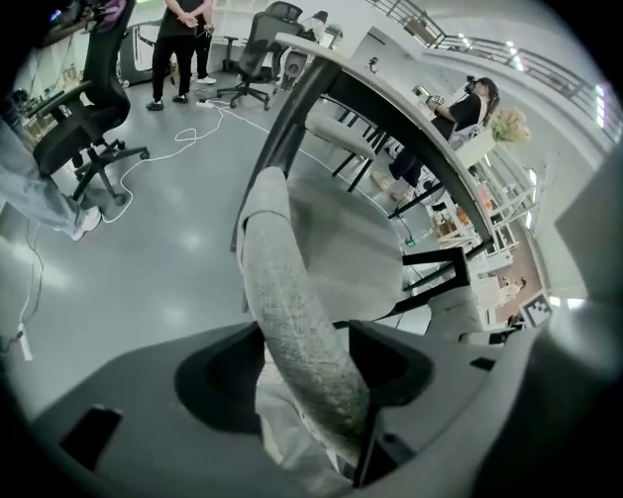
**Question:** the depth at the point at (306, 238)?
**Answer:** 12.8 inches

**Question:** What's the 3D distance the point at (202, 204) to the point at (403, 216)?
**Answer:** 73.0 inches

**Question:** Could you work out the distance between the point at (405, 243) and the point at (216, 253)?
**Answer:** 53.4 inches

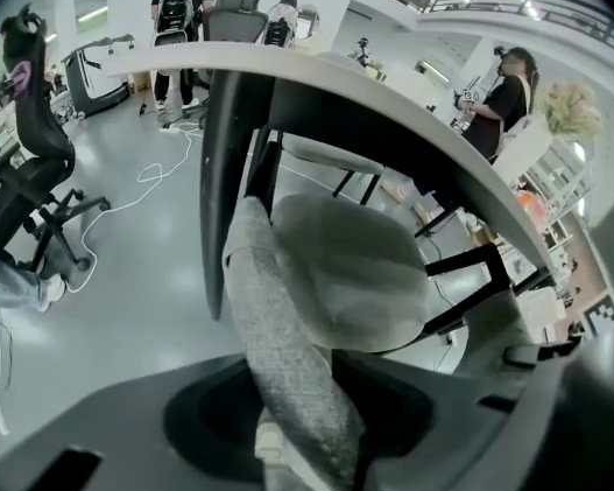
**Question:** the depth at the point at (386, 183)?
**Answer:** 59.2 inches

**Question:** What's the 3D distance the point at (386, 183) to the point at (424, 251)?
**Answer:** 27.0 inches

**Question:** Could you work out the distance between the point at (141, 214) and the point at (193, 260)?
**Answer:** 18.2 inches

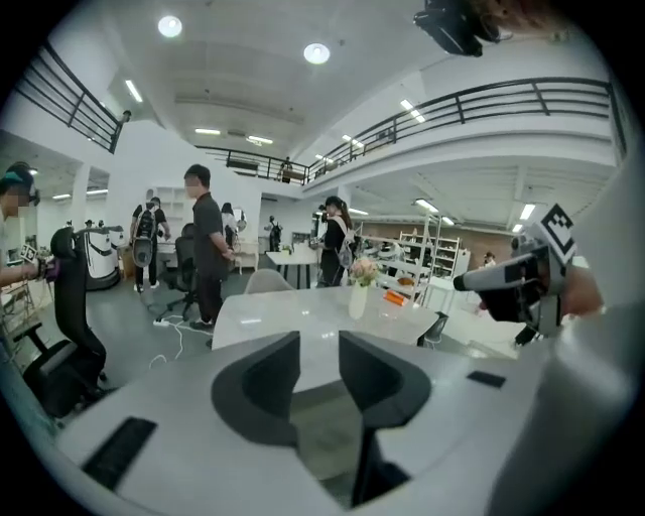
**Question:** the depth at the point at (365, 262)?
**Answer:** 24.4 inches

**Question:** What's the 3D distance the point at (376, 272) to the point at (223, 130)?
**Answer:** 337.1 inches

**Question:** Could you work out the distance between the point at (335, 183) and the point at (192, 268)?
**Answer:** 139.1 inches

